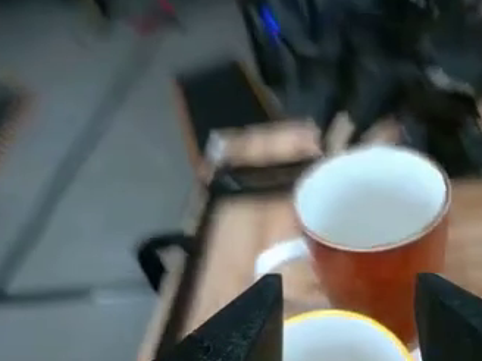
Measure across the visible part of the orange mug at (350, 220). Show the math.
Physical size ≈ 10.1 cm
Edge pixels: (293, 195), (442, 262)
Size in pixels = √((442 − 293)² + (262 − 195)²) = 163 px
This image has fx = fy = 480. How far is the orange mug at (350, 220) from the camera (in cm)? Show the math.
Distance = focal length × physical size ÷ size in pixels = 480 × 10.1 ÷ 163 = 29.7 cm
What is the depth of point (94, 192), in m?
2.328
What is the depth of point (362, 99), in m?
0.399
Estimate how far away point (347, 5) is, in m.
0.360
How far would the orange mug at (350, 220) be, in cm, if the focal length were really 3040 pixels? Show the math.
Distance = focal length × physical size ÷ size in pixels = 3040 × 10.1 ÷ 163 = 188.4 cm
